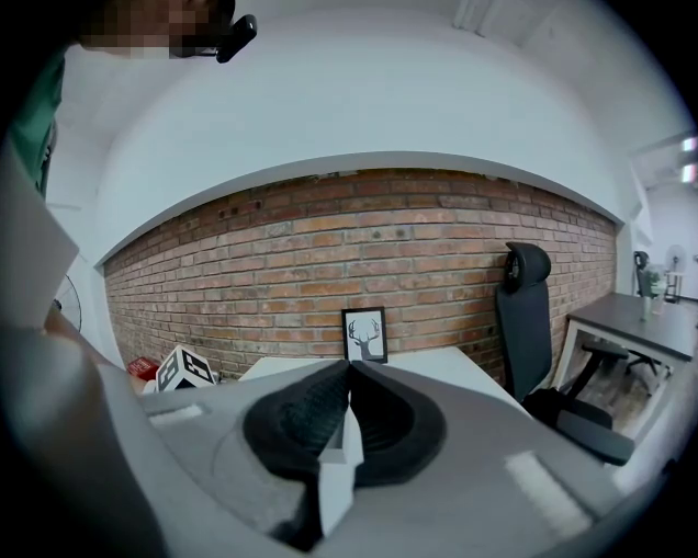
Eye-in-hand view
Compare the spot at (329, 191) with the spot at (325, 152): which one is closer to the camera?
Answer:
The spot at (325, 152).
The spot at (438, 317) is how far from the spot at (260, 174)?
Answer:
It comes to 81.1 cm.
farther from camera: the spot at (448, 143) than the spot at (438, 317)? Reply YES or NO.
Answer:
NO
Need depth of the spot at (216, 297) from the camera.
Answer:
I'd estimate 63.3 cm.
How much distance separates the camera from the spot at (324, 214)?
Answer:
57.5 cm or so.
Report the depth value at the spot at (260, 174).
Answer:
Its depth is about 45.9 cm.
